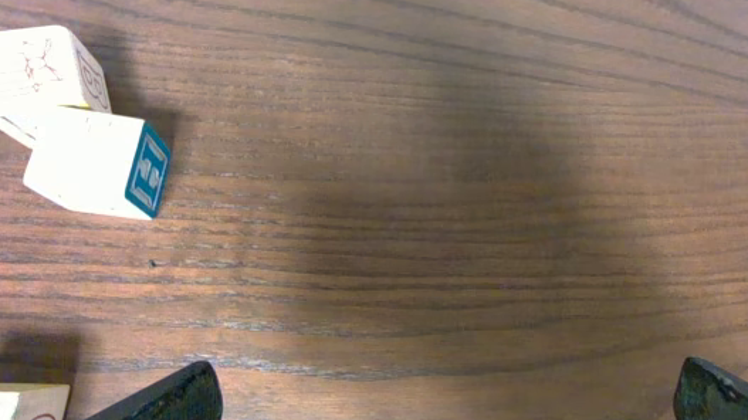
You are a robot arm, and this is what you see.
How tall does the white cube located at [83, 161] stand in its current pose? roughly 0.028 m
